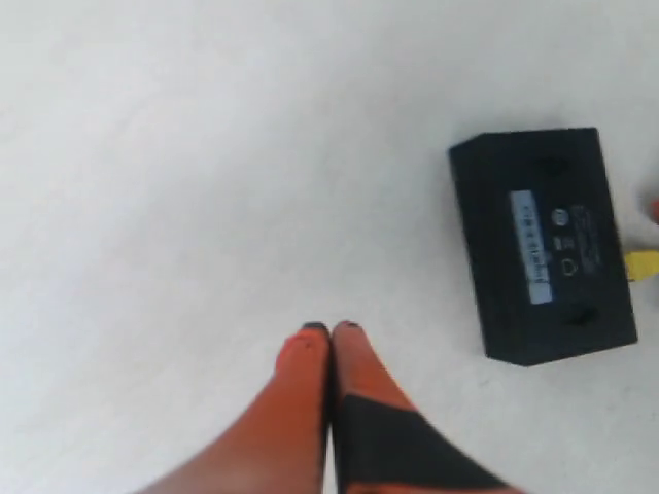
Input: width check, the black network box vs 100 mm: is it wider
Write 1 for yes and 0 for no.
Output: 0
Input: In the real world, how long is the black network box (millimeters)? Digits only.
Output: 84
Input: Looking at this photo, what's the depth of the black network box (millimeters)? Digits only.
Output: 187
